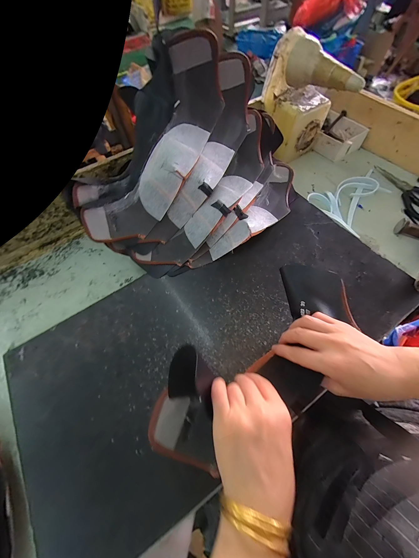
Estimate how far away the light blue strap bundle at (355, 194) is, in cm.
44.9
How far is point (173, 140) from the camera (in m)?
0.27
